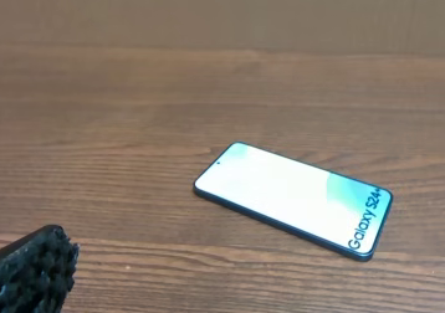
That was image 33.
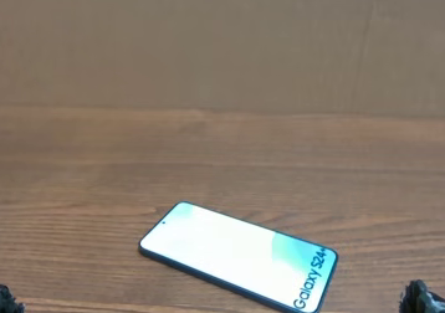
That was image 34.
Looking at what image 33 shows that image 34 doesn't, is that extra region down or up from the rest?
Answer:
down
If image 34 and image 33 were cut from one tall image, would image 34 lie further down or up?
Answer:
up
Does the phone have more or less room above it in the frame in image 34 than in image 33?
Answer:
more
